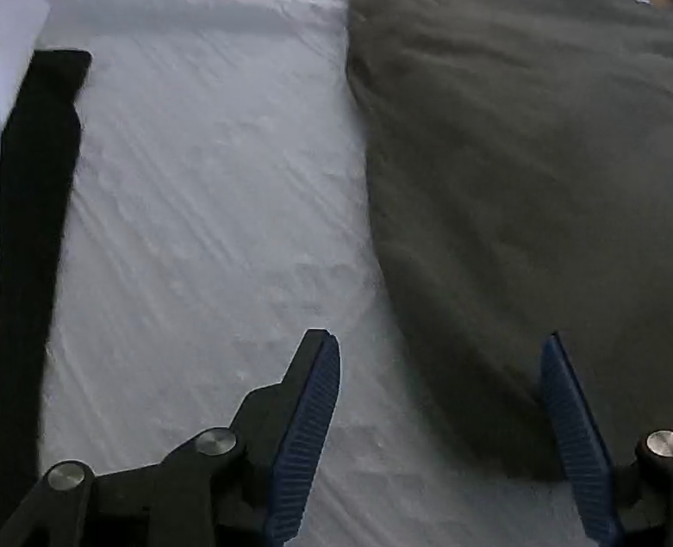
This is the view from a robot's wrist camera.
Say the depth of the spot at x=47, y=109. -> Roughly 17.9 centimeters.
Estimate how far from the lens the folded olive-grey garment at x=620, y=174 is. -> Roughly 19.3 centimeters.
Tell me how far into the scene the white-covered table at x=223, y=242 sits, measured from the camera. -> Roughly 16.9 centimeters.
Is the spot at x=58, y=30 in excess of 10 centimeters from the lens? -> Yes.
